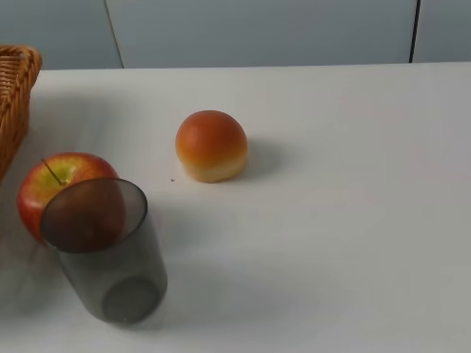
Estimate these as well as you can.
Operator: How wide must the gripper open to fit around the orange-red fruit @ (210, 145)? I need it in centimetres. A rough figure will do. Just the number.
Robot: 7
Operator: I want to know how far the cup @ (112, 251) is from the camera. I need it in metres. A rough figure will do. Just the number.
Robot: 0.36
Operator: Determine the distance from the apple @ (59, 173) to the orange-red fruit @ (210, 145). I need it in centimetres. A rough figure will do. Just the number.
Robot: 13
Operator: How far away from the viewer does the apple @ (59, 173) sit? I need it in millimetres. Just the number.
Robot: 449
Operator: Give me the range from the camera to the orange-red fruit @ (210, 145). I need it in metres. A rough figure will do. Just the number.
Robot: 0.51
